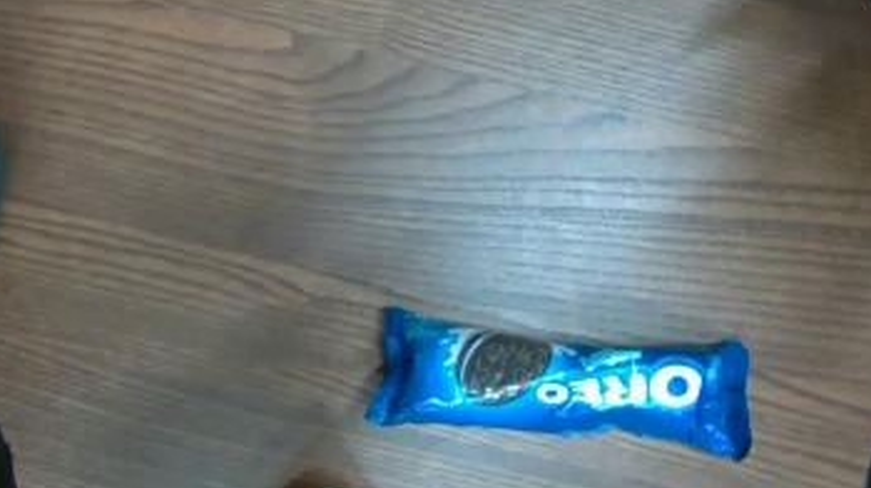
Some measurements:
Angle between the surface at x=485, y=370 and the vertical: 72 degrees
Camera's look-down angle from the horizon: 86 degrees
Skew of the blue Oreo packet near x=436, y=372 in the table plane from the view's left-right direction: 6 degrees
